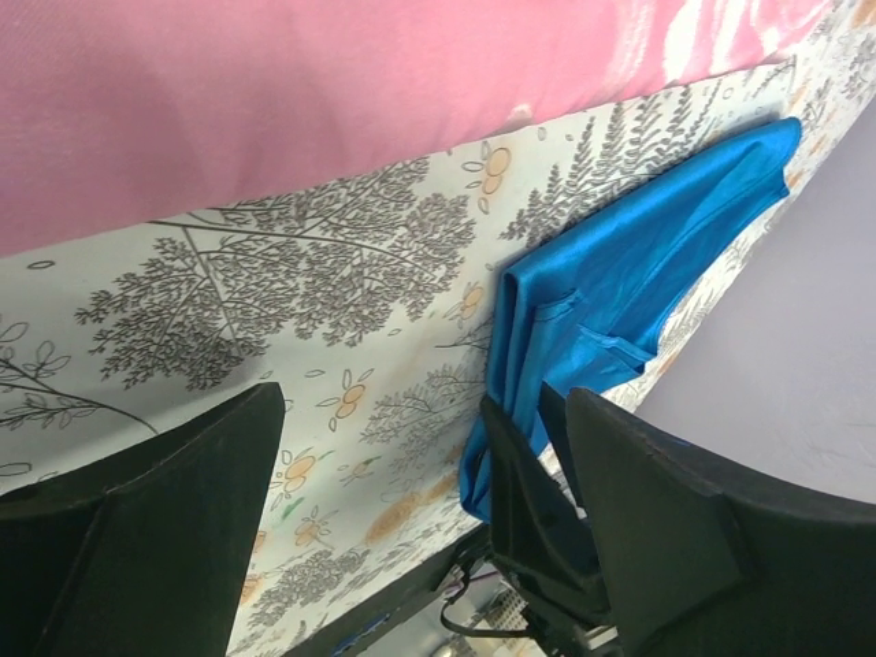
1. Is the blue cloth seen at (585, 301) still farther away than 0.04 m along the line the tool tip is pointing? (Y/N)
Y
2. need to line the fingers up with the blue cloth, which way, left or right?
right
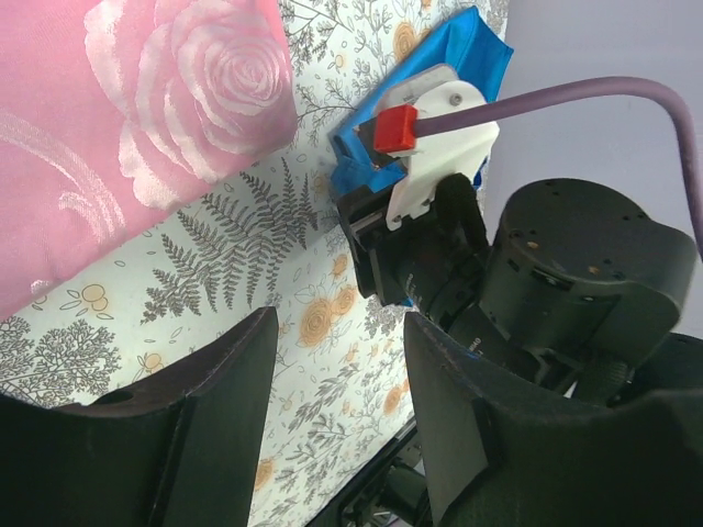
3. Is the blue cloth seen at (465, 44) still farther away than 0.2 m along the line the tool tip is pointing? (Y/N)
Y
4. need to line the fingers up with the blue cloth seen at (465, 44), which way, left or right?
right
